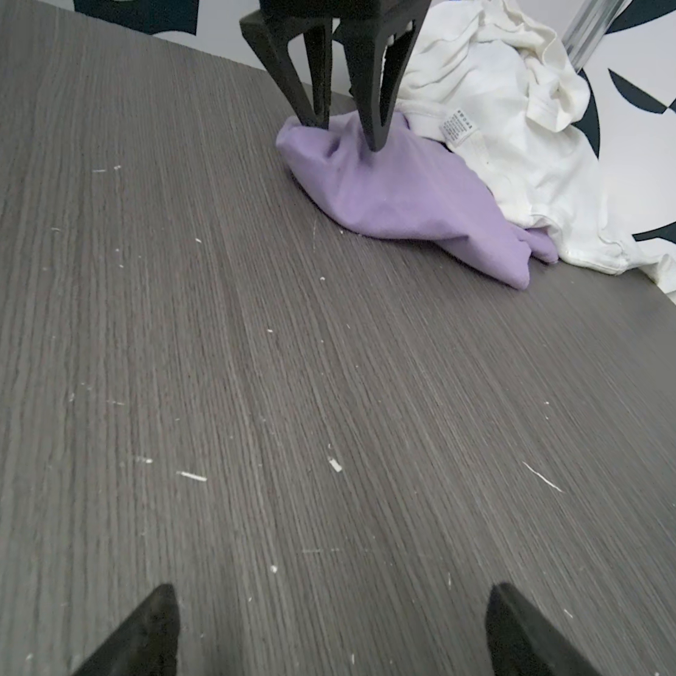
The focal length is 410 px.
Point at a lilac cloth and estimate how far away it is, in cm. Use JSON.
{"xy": [406, 191], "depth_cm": 28.9}
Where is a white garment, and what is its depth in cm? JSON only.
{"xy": [491, 95], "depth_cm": 41.4}
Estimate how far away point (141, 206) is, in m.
0.228
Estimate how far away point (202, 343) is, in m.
0.187
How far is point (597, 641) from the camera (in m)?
0.169
